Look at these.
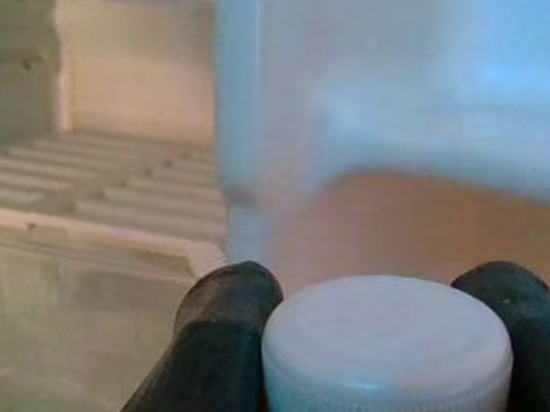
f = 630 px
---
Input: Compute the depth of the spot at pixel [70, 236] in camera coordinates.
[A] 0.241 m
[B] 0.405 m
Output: [B]
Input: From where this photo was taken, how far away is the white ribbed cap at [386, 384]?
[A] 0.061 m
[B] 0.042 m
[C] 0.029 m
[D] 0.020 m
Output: [A]
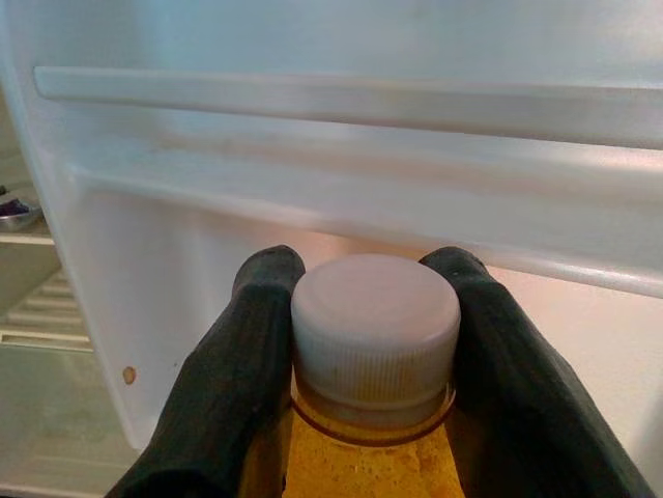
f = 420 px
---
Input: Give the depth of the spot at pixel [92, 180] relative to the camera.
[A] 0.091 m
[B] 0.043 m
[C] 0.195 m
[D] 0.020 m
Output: [C]
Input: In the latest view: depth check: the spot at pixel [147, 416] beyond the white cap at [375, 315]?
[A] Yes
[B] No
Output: [A]
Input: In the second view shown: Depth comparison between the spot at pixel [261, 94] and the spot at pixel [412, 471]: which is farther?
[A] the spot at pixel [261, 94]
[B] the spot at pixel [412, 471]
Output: [A]
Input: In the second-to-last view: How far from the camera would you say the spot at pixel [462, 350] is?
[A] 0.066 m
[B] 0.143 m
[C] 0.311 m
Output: [A]
